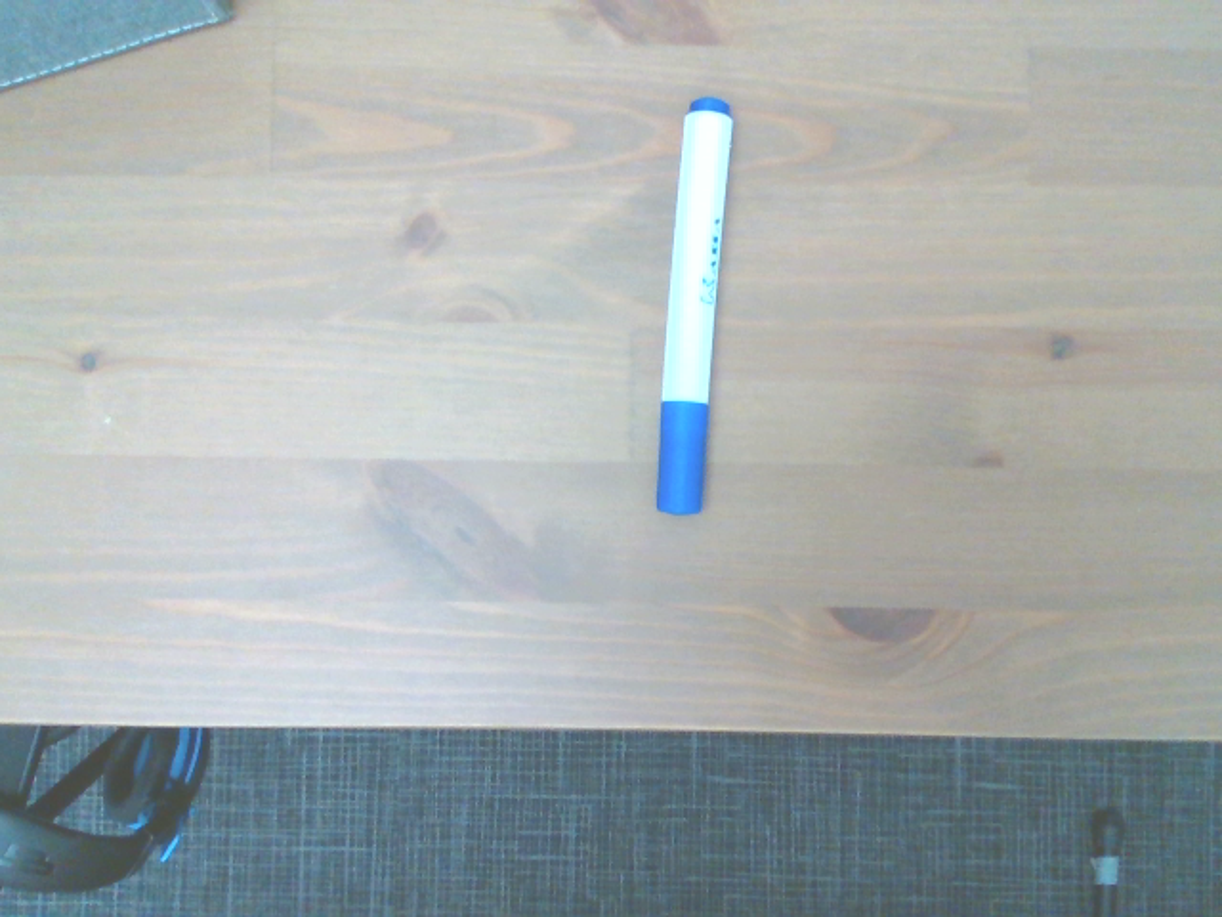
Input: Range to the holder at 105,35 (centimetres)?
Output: The depth is 37.0 centimetres.
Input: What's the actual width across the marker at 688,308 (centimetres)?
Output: I'd put it at 1.5 centimetres.
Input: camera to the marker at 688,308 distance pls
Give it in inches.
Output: The marker at 688,308 sits about 14.1 inches away.
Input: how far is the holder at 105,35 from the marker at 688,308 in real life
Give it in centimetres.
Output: Roughly 20.4 centimetres.
